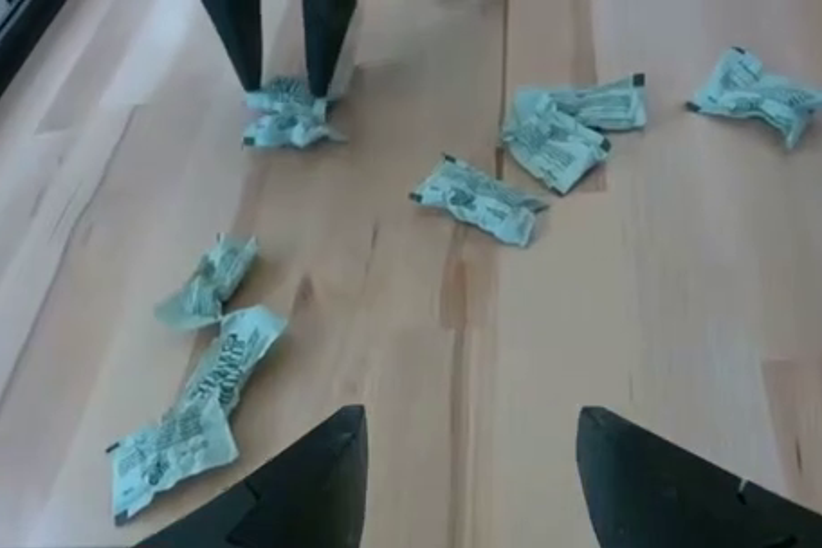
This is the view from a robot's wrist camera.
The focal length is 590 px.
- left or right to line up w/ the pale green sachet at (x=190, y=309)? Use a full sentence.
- Compared with the jaws, the pale green sachet at (x=190, y=309) is off to the left.
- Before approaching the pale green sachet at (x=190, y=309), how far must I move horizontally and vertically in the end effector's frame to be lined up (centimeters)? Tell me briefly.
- You'd move 10.9 centimeters left and 2.1 centimeters down.
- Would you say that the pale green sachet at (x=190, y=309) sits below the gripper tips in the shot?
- No.
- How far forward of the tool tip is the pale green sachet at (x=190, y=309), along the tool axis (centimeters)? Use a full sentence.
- The along-axis distance from the fingertips to the pale green sachet at (x=190, y=309) works out to 13.9 centimeters.
